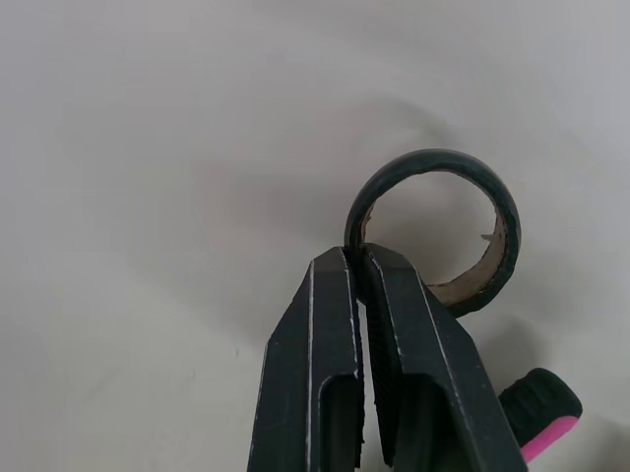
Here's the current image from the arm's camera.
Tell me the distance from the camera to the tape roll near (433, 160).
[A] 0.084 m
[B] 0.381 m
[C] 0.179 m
[A]
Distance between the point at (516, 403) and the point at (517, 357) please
0.016 m.
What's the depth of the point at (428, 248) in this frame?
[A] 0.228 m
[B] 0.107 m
[B]
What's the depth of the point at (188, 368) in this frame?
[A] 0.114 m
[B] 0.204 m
[A]
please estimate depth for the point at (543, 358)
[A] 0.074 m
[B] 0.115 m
[B]
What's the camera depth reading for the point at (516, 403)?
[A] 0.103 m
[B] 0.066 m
[A]
